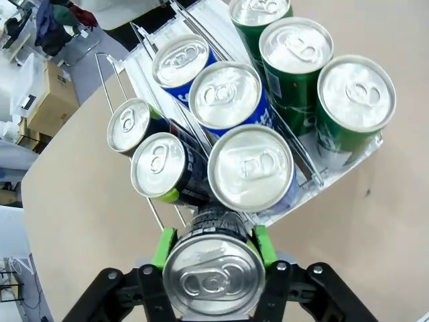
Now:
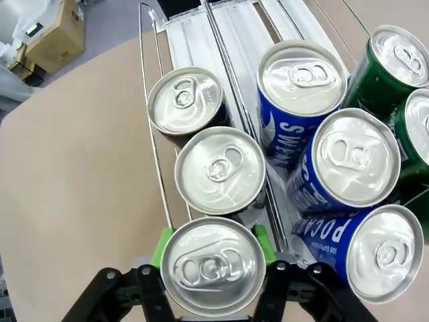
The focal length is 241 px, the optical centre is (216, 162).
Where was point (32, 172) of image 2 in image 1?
[53, 212]
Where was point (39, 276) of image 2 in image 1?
[76, 297]
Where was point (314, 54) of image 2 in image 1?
[187, 42]
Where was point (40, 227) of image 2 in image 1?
[69, 254]
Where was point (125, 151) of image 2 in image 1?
[117, 169]
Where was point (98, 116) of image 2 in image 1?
[93, 150]
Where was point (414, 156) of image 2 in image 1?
[282, 74]
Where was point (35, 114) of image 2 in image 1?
[45, 167]
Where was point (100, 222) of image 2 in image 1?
[111, 232]
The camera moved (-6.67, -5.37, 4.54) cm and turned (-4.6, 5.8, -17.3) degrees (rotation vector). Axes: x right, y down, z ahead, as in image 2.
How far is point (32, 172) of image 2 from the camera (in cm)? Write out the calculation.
In image 1: (53, 212)
Lens distortion: too large to triangulate
Depth by eye ≈ 32.7 cm
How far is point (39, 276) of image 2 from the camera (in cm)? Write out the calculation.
In image 1: (76, 297)
Lens distortion: too large to triangulate
Depth by eye ≈ 28.3 cm
